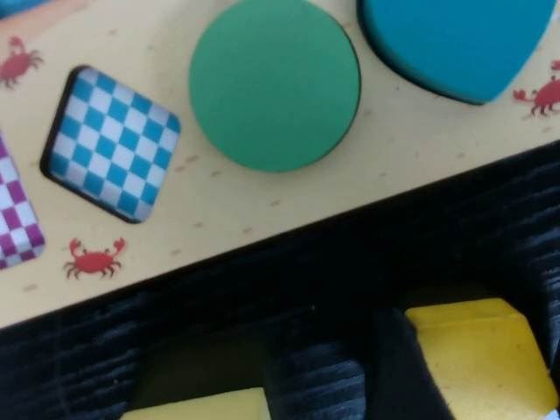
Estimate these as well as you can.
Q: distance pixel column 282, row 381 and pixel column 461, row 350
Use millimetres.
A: The distance of pixel column 282, row 381 from pixel column 461, row 350 is about 48 millimetres.
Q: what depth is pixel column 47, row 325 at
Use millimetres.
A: The depth of pixel column 47, row 325 is 134 millimetres.
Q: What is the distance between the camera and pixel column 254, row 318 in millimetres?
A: The camera is separated from pixel column 254, row 318 by 135 millimetres.
